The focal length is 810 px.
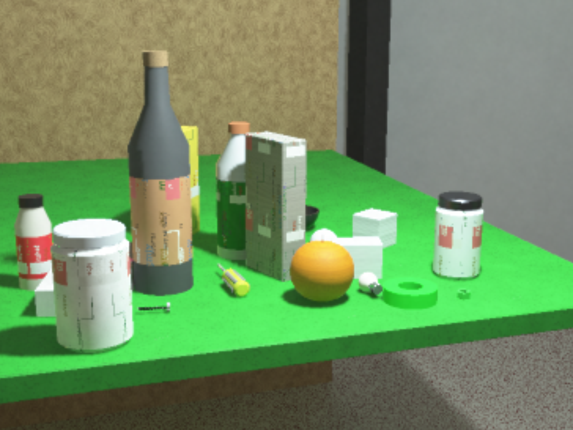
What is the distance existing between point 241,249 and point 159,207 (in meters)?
0.205

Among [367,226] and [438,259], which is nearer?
[438,259]

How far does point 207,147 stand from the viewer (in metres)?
2.060

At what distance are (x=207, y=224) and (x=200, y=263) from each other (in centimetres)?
22.5

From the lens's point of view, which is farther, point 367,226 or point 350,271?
point 367,226

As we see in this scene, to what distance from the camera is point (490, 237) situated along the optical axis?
4.307 feet

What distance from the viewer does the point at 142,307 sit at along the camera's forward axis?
3.199ft

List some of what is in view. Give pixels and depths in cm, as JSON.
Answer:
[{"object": "bottle", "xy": [32, 241], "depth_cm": 104.4}, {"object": "box", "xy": [274, 202], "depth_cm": 107.8}, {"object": "jar", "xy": [458, 235], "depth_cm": 107.7}]

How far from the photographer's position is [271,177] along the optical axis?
107.6cm

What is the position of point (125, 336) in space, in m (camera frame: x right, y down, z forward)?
(-0.172, 0.130, 0.878)

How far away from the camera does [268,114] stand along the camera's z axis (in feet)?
6.841

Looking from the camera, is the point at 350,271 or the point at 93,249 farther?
the point at 350,271

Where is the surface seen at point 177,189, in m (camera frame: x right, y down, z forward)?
(-0.135, -0.031, 1.015)

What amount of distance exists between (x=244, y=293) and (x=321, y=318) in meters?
0.120

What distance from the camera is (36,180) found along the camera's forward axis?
1743mm

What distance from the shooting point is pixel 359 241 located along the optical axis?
3.633ft

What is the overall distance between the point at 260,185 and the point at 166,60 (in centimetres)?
21.0

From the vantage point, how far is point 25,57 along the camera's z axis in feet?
6.213
